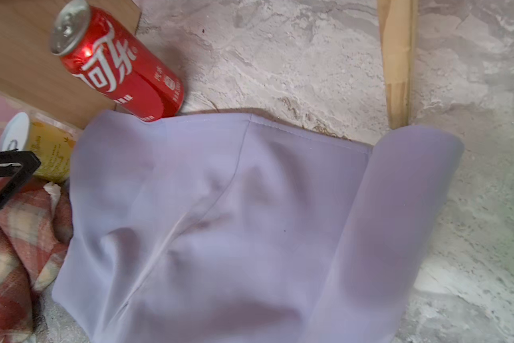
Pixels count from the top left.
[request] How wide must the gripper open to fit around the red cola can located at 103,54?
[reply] About 6 centimeters
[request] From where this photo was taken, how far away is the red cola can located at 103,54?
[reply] About 24 centimeters
